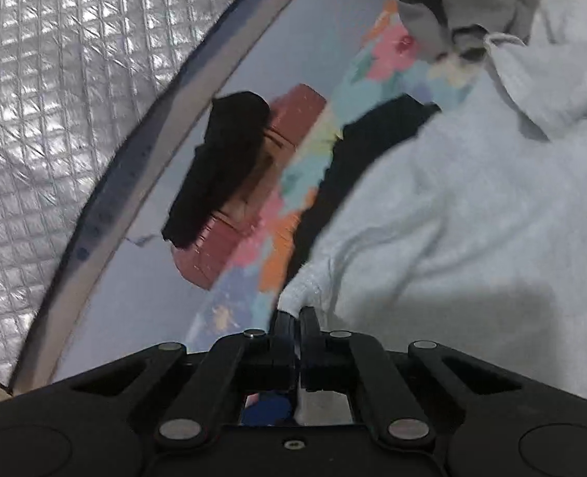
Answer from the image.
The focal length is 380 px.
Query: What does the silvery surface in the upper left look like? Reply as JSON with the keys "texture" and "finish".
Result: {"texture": "quilted grid of small raised squares", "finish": "shiny"}
Query: Give the depth of the spot at (532, 202) relative to the camera. (Unit: cm)
Result: About 18.3 cm from the camera.
Query: Is the point at (200, 196) further back in the scene than the point at (498, 331)? (Y/N)
Result: Y.
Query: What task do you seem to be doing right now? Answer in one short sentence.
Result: I seem to be handling a piece of pale cloth, pinching its edge with my gripper.
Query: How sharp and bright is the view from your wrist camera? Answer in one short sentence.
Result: The view is somewhat dim and soft, with little fine detail on the fabric.
